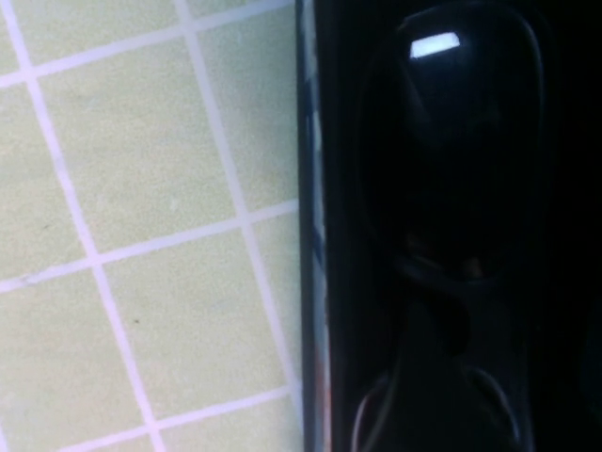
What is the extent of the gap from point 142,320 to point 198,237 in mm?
26

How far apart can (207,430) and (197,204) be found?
6.2 centimetres

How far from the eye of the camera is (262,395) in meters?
0.15

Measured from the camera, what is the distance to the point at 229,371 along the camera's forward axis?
0.500ft

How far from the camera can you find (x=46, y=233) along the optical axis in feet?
0.47

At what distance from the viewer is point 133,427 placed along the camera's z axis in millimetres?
154

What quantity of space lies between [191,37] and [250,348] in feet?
0.26

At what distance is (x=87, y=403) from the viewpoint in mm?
152

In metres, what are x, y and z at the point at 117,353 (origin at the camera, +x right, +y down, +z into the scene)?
(-0.048, 0.030, 0.150)

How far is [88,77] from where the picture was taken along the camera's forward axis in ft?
0.45

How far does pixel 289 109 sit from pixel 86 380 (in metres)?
0.09

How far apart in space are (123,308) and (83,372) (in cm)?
2.1

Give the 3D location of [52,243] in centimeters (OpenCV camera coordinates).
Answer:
(-6.2, 0.1, 14.4)

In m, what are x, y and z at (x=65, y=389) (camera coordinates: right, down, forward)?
(-0.061, 0.040, 0.151)

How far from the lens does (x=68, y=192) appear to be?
5.61 inches

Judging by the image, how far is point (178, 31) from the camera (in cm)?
13.7

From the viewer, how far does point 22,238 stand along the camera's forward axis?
5.67 inches
